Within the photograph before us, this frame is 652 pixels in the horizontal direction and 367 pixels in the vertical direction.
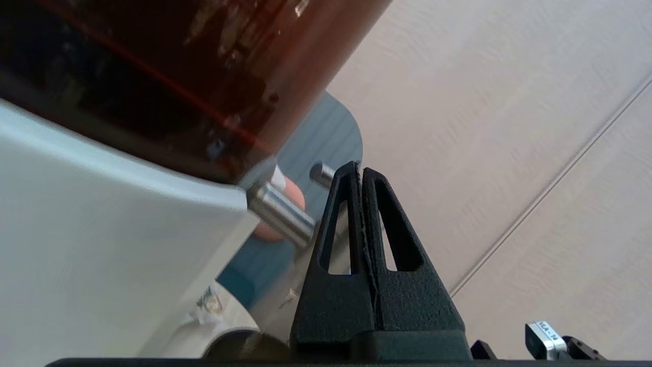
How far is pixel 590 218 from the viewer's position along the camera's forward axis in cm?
91.0

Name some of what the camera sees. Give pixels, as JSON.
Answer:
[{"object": "small steel pin", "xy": [322, 174]}]

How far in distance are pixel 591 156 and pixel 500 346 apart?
1.925ft

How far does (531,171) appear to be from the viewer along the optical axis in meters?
0.897

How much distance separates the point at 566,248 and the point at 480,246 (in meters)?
0.241

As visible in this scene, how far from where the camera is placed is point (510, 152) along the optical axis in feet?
2.924

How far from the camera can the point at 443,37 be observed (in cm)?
85.6

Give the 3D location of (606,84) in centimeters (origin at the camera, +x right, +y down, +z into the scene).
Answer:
(72.5, -26.7, 86.3)

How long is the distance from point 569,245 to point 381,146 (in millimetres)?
594

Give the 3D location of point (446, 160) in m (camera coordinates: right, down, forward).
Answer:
(0.321, -0.073, 0.898)

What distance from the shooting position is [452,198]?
91.1 centimetres

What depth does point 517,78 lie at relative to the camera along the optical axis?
86.5 centimetres

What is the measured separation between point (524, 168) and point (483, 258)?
27.1cm

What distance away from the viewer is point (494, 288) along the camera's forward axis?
942 mm

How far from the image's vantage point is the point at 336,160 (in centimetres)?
87.6
